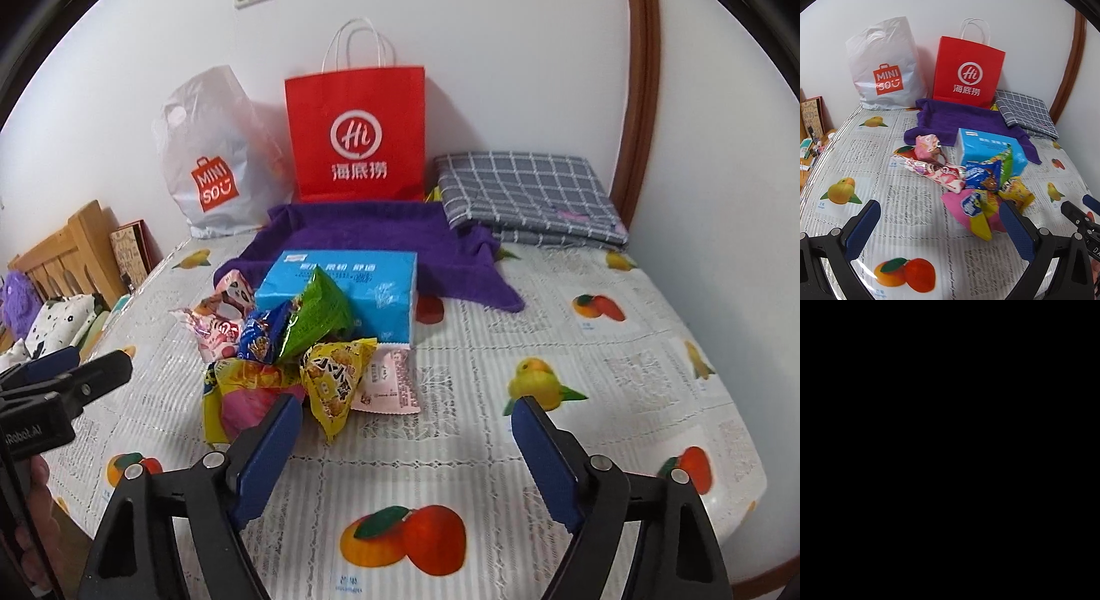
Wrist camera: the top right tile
[request] Would the red paper bag at x=968, y=71 be farther from the viewpoint than the fruit-print tablecloth at x=901, y=199?
Options: Yes | No
[reply] Yes
[request] From the camera's point of view, how much farther is the folded grey checked cloth at x=1026, y=110 than the blue box at x=989, y=148?
Options: 293mm | 199mm
[reply] 293mm
[request] Not the pixel distance, the real one: how far is the red paper bag at x=968, y=71 from the point at x=905, y=172?
Options: 834mm | 175mm | 1818mm | 382mm
[reply] 382mm
[request] Where along the depth axis is the long pink-and-white packet at x=933, y=171, counting from the camera?
Options: 126mm | 255mm | 63mm
[reply] 255mm
[request] What's the spatial distance between the white plastic bag at x=887, y=69 and the point at x=886, y=217?
Options: 648mm | 404mm
[reply] 404mm
[request] Quick one: the point at x=920, y=39 nearer the lens than the white plastic bag at x=887, y=69?
Options: No | Yes
[reply] No
[request] What is the depth value of the point at x=1049, y=214?
Options: 243mm | 145mm
[reply] 243mm
